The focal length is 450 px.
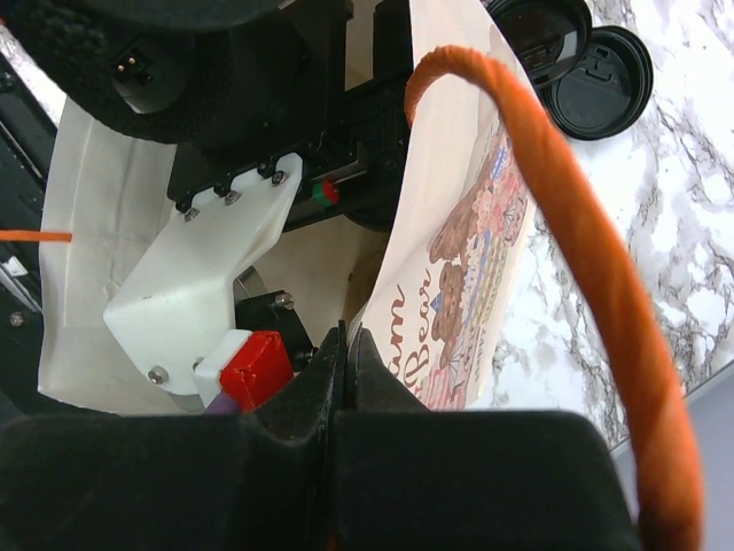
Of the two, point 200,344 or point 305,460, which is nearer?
point 305,460

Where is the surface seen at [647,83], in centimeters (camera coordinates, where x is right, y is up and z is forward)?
(24.2, 16.9, 38.8)

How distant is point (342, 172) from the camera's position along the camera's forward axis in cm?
14.7

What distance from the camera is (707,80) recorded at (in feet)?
1.437

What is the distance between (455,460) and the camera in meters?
0.032

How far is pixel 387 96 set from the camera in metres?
0.153

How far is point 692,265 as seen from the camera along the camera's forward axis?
464 mm

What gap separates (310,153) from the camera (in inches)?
5.65

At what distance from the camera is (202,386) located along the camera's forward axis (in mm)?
127

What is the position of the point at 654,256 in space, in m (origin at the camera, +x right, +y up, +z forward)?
(0.290, 0.022, 0.455)

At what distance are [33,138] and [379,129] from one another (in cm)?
33.2

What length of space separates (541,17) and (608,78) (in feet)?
0.268

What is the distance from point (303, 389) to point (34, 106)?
38.0 centimetres

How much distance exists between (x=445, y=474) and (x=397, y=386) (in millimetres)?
63

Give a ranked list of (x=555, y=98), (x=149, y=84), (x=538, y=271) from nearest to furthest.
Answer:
(x=149, y=84) → (x=555, y=98) → (x=538, y=271)

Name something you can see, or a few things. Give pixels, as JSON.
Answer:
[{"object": "orange rope handle", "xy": [574, 229]}]

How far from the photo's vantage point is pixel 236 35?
4.94 inches

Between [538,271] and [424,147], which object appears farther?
[538,271]
